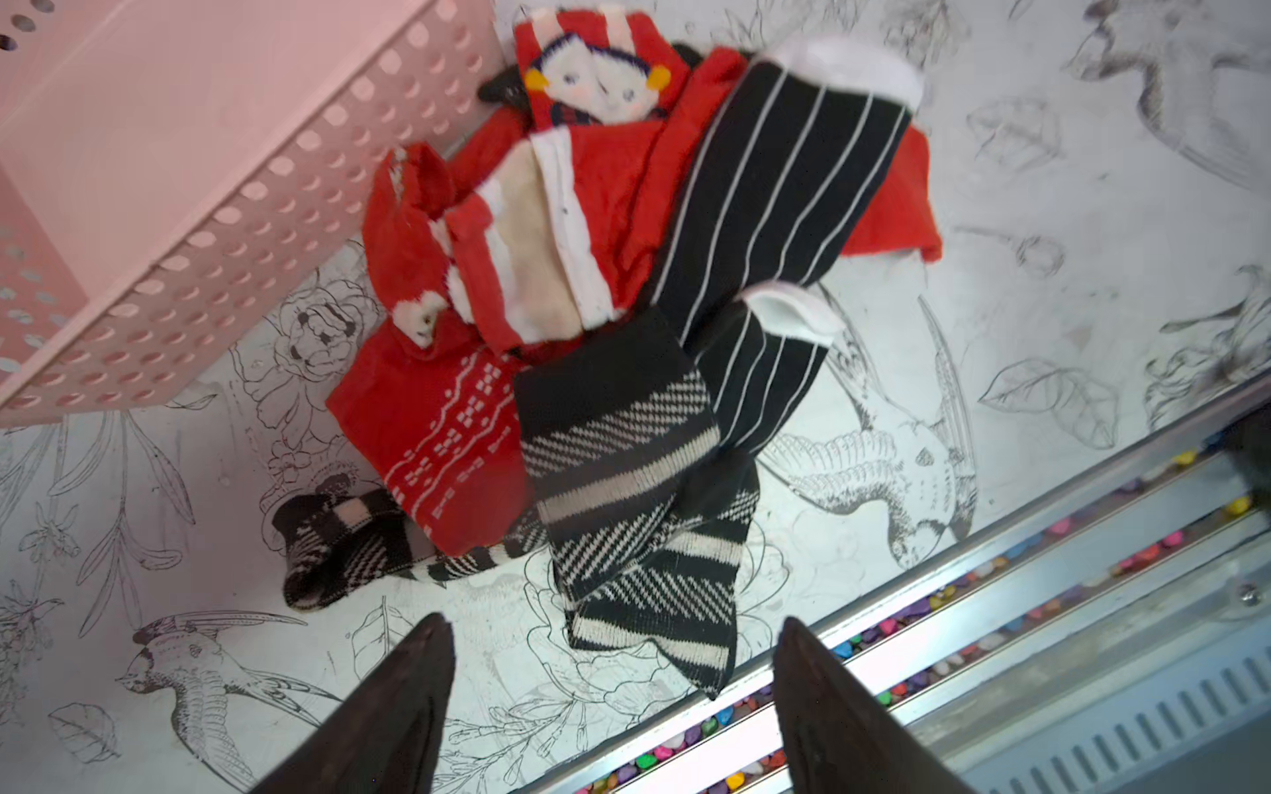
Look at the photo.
### To look directly at the pink basket @ [200, 128], should a person facing the camera head-on turn right or left?
right

### For a narrow frame that holds only half the photo, right or left, which half should go in so the part of the pink basket @ [200, 128] is excluded?
right

